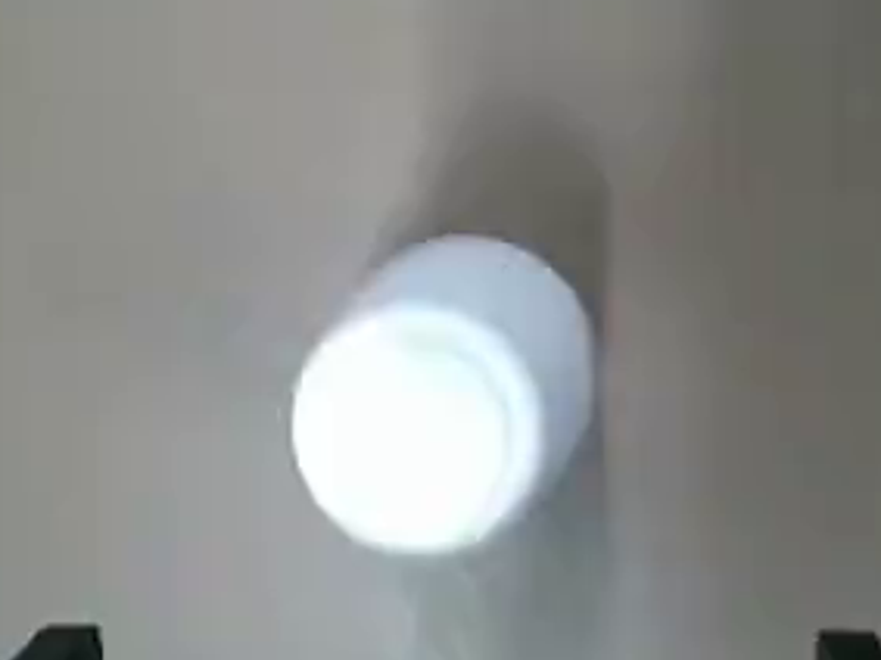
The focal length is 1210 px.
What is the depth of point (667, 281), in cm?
33.9
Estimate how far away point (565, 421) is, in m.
0.30
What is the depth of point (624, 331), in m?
0.34
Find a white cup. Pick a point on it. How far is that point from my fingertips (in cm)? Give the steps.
Where the fingertips would meet: pixel (467, 652), depth ≈ 15.6 cm
White cup: pixel (440, 387), depth ≈ 25.8 cm
Forward = object depth - fingertip depth = 25.8 - 15.6 = 10.2 cm
Right of the fingertips ≈ -1.1 cm
Down from the fingertips ≈ -2.4 cm
Straight-line distance = √(forward² + right² + down²) = √(10.2² + (-1.1)² + (-2.4)²) = 10.5 cm
